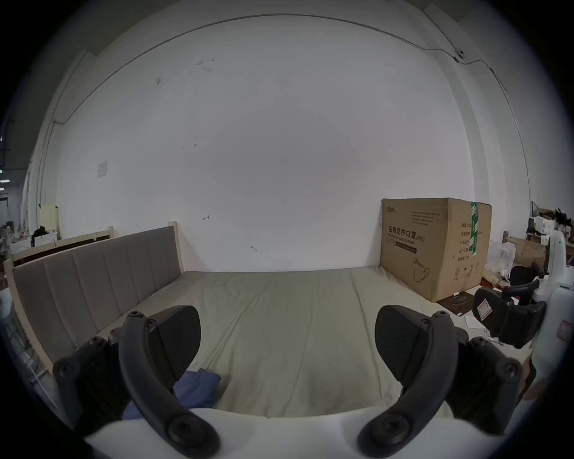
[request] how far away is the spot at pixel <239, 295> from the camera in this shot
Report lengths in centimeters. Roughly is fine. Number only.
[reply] 81
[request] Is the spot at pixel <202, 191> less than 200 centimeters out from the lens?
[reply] Yep
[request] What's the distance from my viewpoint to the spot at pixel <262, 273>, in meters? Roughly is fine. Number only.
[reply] 1.11
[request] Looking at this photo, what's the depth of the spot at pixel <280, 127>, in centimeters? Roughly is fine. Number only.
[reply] 102
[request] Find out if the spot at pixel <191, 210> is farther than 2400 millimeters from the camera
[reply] Nope
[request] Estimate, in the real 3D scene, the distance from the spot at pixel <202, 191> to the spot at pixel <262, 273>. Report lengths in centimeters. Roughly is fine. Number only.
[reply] 71
